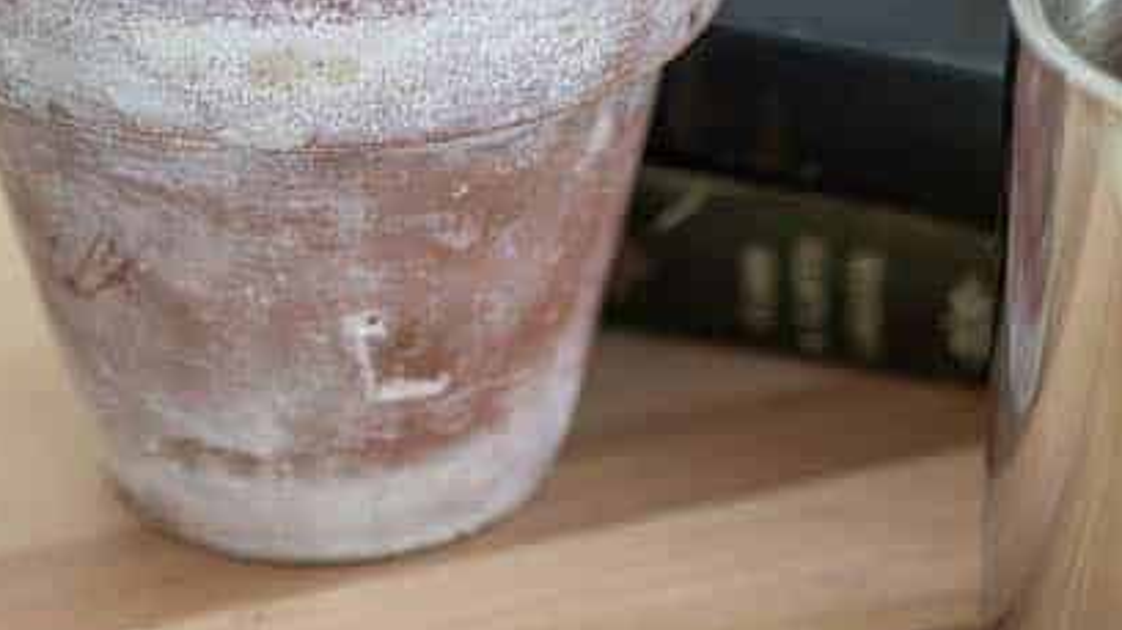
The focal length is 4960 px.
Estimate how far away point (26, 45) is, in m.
0.701
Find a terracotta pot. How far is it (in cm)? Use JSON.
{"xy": [312, 138], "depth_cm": 69.9}
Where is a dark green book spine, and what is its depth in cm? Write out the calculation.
Position in the image: (807, 276)
Edges: (622, 243), (994, 309)
Size in pixels = √((994 - 622)² + (309 - 243)²) = 378 px
Physical size ≈ 6.2 cm
Distance from the camera = focal length · physical size / size in pixels = 4960 · 6.2 / 378 = 81.4 cm
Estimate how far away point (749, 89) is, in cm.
80.8
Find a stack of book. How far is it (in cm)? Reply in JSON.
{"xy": [853, 78], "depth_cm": 79.8}
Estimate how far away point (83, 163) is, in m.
0.719
